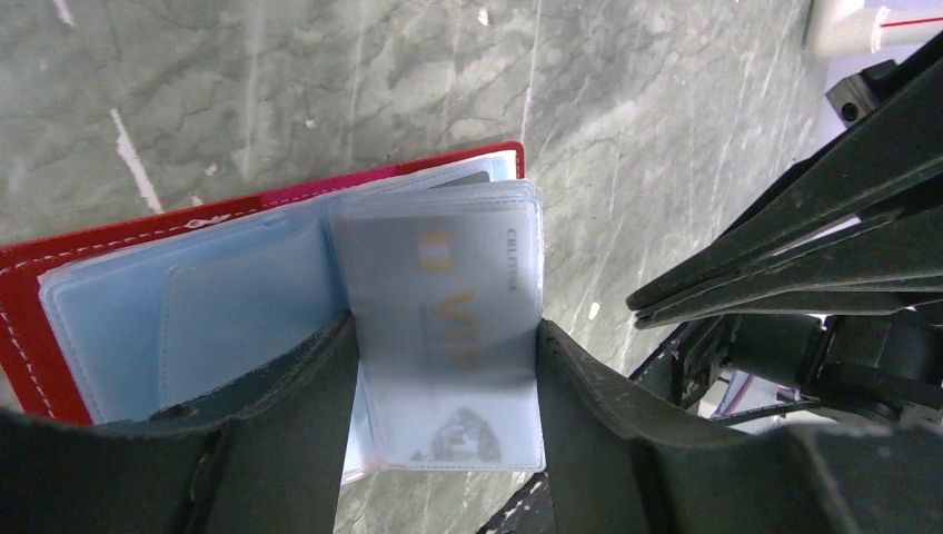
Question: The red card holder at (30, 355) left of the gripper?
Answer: yep

